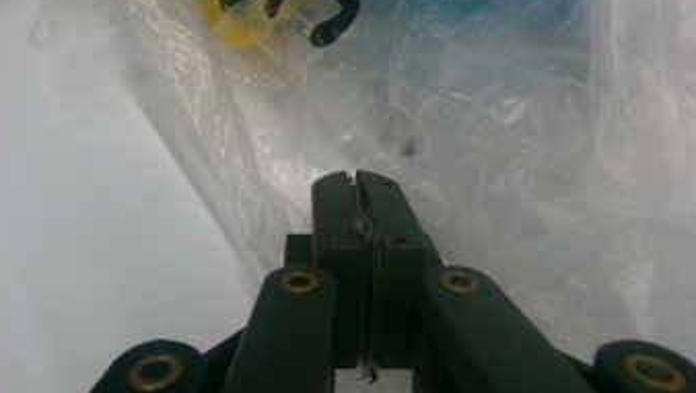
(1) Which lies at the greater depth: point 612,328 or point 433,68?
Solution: point 433,68
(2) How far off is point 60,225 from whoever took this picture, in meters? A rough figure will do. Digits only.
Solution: 0.13
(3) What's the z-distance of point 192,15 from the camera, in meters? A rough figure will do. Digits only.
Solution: 0.13
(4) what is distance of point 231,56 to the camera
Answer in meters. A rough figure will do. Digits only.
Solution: 0.13
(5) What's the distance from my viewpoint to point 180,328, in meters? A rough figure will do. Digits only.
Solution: 0.11
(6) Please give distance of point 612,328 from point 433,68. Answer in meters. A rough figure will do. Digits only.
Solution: 0.07
